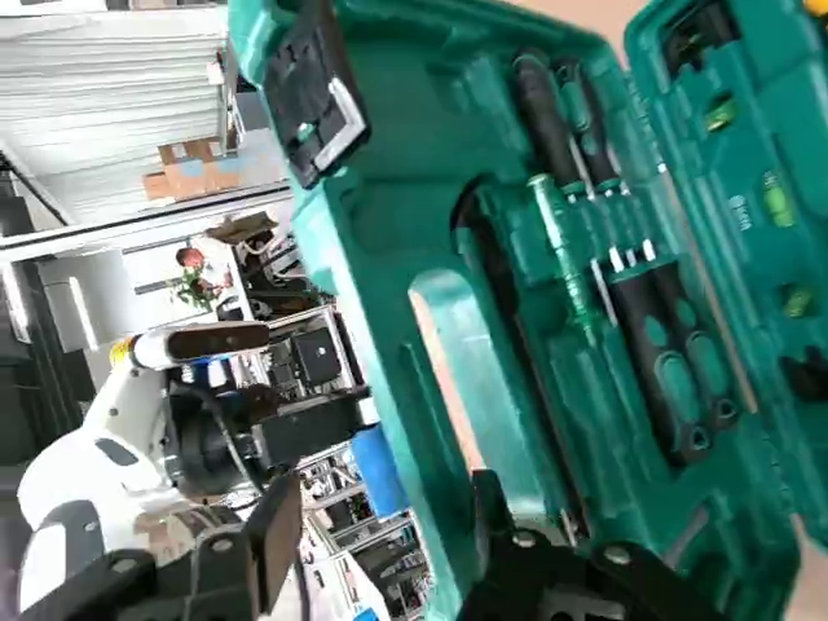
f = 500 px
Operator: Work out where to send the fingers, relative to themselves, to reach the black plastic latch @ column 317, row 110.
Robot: left 0.021m / up 0.115m / forward 0.007m
